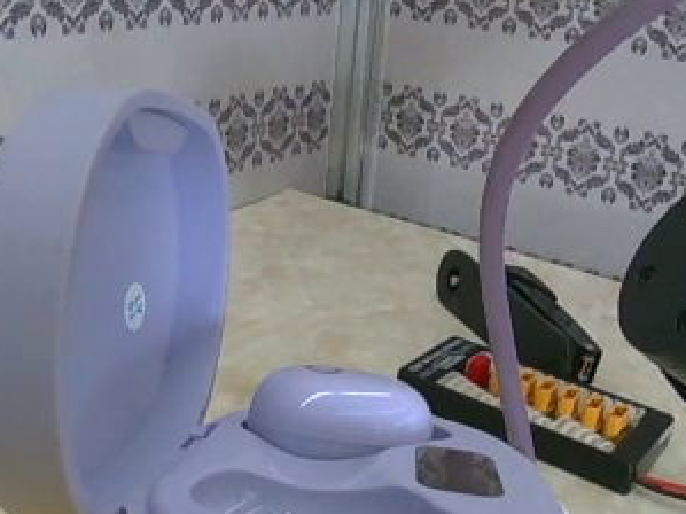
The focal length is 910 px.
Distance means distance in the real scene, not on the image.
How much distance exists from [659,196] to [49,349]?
78.8 cm

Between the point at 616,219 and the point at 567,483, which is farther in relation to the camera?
the point at 616,219

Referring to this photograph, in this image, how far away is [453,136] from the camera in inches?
35.00

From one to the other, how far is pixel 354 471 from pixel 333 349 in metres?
0.488

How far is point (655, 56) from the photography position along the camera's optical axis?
30.13 inches

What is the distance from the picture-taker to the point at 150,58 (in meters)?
0.698

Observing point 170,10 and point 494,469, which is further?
point 170,10

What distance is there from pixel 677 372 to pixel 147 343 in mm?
158

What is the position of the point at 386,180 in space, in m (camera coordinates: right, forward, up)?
(0.045, 0.944, 0.079)

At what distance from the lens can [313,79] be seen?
883 millimetres

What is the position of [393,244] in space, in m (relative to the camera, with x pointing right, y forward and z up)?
(0.043, 0.773, 0.010)

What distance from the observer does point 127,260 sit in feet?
0.332

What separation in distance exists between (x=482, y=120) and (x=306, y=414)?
79.7cm

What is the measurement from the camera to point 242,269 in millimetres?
692

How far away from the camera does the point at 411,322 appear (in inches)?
24.66

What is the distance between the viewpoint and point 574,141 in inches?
32.38

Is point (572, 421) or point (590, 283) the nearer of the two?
point (572, 421)
